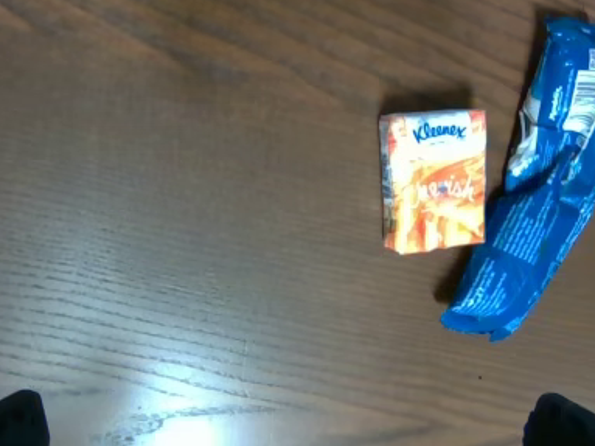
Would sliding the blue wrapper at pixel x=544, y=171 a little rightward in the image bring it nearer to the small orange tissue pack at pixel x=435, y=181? no
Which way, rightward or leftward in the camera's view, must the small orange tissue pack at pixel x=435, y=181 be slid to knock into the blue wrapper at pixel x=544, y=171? rightward
